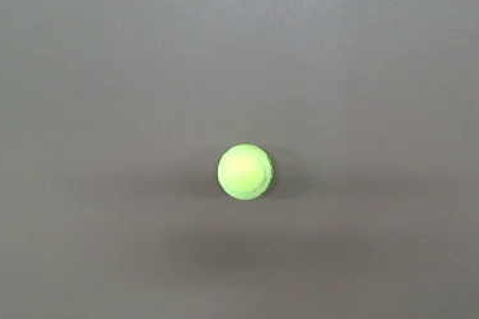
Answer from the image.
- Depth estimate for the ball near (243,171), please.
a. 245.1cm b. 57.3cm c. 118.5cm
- b
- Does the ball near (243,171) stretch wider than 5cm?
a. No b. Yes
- b
